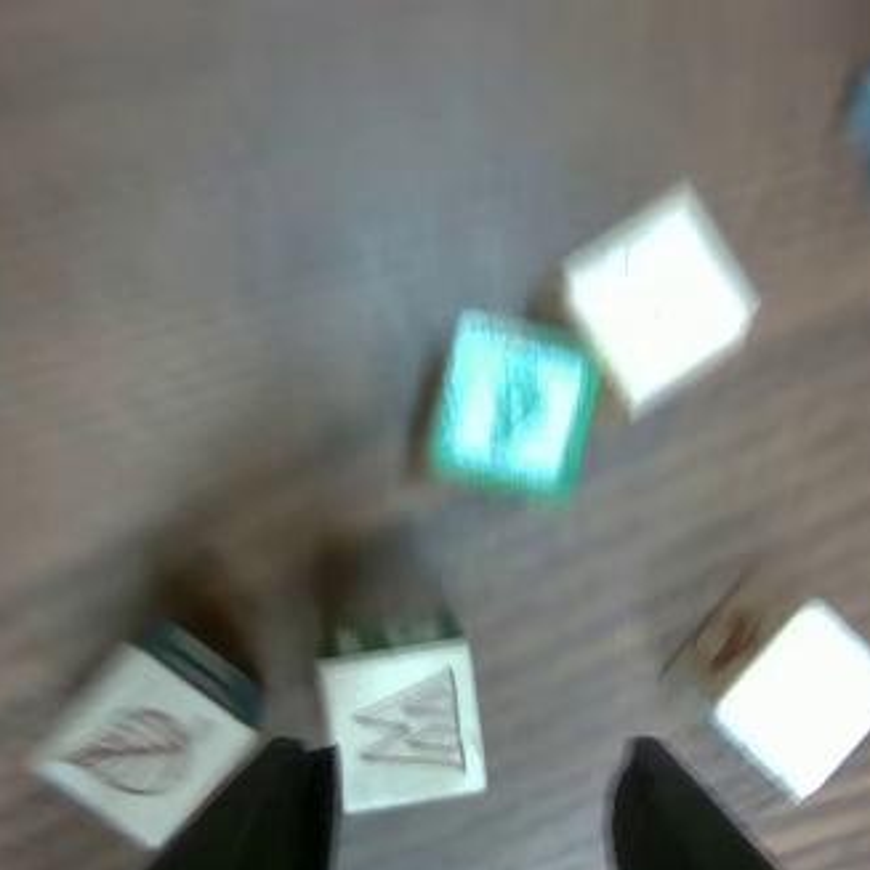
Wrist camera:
If a crop box centered on the pale block at pixel column 658, row 293 were slid until it was centered on the green-faced block at pixel column 514, row 408, would it slide left or right?
A: right
B: left
Answer:
B
From the camera's view, which of left or right makes the statement 'the pale block at pixel column 658, row 293 lies to the ___ of the green-faced block at pixel column 514, row 408' untrue?
A: right
B: left
Answer:
B
